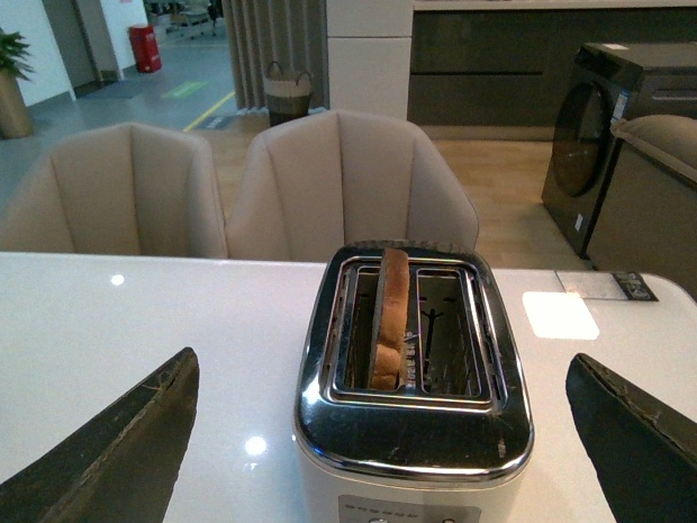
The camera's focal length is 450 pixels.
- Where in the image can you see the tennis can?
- not in frame
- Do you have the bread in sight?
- yes
